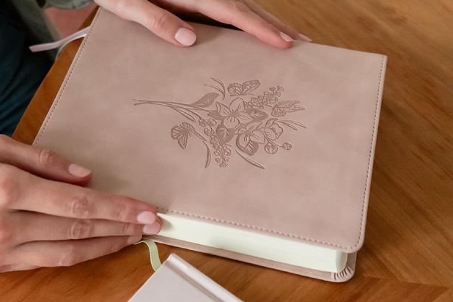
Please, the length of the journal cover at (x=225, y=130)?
19.5 cm.
